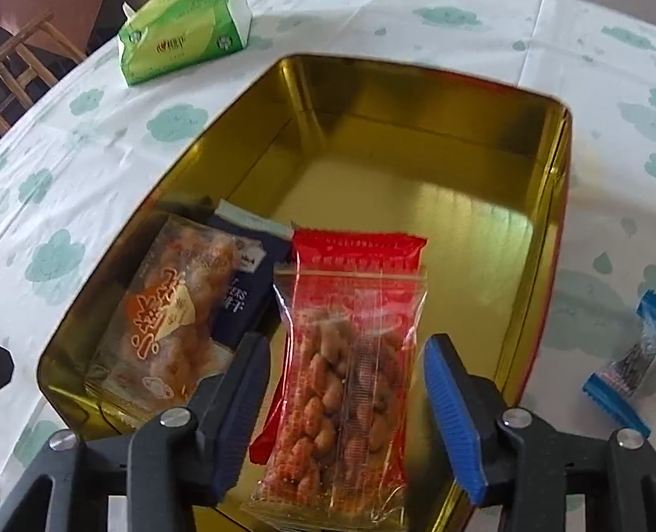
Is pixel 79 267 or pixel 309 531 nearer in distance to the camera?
pixel 309 531

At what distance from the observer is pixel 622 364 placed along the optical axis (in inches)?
5.20

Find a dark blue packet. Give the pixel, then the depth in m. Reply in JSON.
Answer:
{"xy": [249, 267], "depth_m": 0.183}

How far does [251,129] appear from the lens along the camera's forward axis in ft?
0.736

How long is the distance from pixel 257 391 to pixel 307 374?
3.2 centimetres

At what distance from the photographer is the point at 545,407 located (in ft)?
0.466

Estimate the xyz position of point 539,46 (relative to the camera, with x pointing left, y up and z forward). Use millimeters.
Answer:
(-184, 189, 270)

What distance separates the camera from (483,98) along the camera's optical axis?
187mm

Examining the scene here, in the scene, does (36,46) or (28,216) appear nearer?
(28,216)

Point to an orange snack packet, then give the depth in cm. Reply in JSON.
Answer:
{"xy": [166, 313], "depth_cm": 15.6}

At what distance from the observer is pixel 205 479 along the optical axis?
2.63 inches

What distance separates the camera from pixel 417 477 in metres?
0.140

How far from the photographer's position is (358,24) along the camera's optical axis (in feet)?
1.074

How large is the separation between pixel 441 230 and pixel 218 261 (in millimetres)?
112

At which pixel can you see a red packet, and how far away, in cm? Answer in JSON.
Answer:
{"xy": [358, 244], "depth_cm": 17.7}

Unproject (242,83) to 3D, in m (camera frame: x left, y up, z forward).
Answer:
(0.074, 0.153, 0.304)

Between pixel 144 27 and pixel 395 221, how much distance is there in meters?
0.330

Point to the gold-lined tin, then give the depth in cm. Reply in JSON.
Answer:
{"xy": [482, 202], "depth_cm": 20.2}

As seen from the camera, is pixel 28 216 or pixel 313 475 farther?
pixel 28 216

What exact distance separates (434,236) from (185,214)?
131mm

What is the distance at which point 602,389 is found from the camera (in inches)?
5.04

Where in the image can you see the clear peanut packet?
(346, 384)
